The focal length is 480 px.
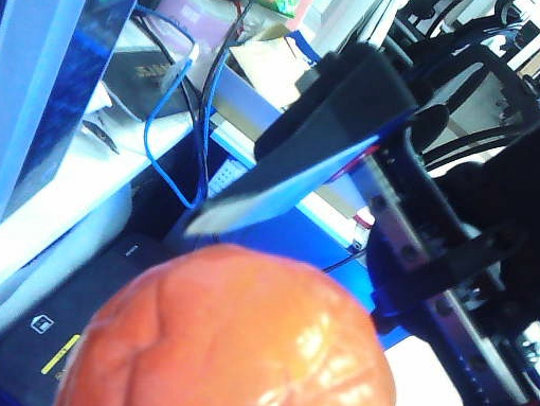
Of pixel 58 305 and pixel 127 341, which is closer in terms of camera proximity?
pixel 127 341

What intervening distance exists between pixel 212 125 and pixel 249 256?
0.616 meters

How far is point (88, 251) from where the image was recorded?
75.0cm

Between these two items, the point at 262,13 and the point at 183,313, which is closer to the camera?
the point at 183,313

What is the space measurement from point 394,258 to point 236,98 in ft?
1.812

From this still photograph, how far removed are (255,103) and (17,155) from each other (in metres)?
0.391

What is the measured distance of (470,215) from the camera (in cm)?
16.6

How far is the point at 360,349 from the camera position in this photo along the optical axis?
87 mm

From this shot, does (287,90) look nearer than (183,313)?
No

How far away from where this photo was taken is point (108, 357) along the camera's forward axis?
3.16 inches

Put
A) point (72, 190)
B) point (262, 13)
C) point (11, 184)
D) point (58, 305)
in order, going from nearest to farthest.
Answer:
point (11, 184)
point (72, 190)
point (58, 305)
point (262, 13)

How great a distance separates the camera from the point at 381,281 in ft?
0.587

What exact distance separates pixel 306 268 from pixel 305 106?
87 mm

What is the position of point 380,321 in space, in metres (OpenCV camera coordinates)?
(0.042, 0.045, 0.180)

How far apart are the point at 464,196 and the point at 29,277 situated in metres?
0.611

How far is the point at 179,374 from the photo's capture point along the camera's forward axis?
0.074m

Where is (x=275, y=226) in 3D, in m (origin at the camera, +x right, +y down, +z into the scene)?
(0.009, 0.036, 0.742)

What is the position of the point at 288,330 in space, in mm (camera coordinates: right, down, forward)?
(3, 22, 81)

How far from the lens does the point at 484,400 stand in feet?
0.506

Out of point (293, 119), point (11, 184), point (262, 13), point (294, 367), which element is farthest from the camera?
point (262, 13)

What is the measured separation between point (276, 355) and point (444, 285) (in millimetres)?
92

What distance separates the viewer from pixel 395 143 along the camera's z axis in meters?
0.167

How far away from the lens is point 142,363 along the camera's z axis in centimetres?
7.7
